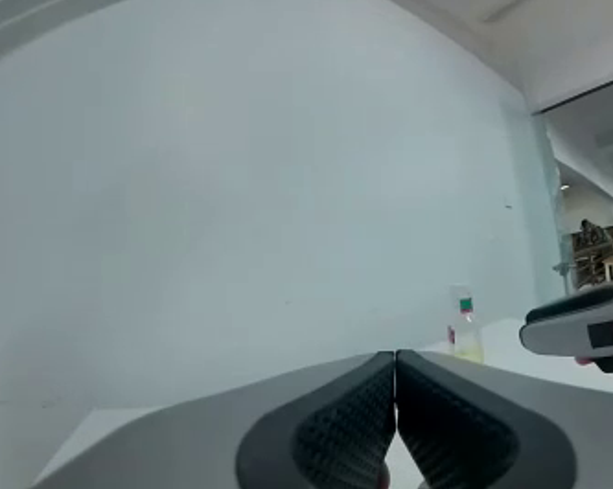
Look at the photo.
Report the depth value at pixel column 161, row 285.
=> The camera is 63.4 centimetres from pixel column 161, row 285.
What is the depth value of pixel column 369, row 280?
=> The camera is 84.8 centimetres from pixel column 369, row 280.
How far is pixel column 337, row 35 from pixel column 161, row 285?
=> They're about 94.5 centimetres apart.
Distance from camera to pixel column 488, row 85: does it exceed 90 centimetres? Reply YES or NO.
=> YES
